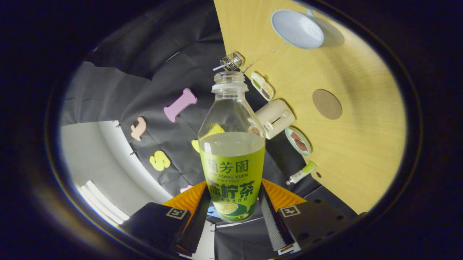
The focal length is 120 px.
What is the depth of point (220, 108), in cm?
9.5
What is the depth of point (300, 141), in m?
0.539
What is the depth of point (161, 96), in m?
0.742
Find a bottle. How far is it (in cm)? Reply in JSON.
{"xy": [230, 134], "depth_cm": 8.8}
